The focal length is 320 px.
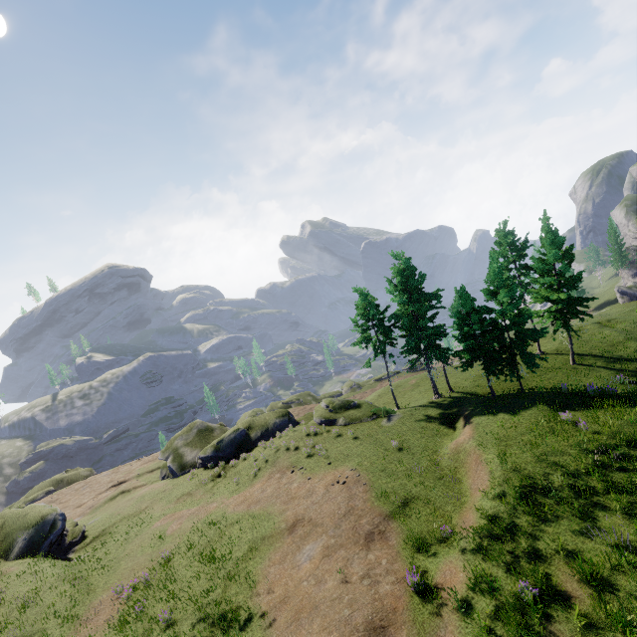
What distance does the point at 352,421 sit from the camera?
28891 mm

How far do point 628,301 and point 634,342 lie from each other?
43.2 metres

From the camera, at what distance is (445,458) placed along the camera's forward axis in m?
20.3

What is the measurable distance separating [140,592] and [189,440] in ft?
77.2

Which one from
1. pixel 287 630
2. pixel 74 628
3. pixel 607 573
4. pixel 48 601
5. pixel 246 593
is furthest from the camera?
pixel 48 601

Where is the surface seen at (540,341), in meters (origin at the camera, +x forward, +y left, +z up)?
(36.53, -25.51, -2.68)

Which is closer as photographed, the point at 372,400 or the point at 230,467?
the point at 230,467

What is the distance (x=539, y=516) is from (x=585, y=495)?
2111 millimetres

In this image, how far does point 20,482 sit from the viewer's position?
75562 mm

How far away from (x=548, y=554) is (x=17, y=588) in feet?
112

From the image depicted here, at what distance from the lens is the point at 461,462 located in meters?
19.2

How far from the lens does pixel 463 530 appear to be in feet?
46.6

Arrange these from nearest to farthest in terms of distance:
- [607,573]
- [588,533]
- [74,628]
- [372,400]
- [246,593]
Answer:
[607,573] → [588,533] → [246,593] → [74,628] → [372,400]

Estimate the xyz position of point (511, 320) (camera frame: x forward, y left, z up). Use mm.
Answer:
(23000, -13908, -180)

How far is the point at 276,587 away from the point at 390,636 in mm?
6377

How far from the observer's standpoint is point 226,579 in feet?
56.2

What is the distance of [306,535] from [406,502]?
6105 millimetres

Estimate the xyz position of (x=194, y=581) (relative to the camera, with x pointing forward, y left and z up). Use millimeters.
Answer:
(18000, 7003, -14878)

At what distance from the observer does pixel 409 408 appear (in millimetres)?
29250

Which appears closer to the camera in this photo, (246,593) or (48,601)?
(246,593)

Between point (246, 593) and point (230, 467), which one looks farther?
point (230, 467)

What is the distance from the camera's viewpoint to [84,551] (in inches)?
1206

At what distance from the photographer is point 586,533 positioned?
38.5 feet
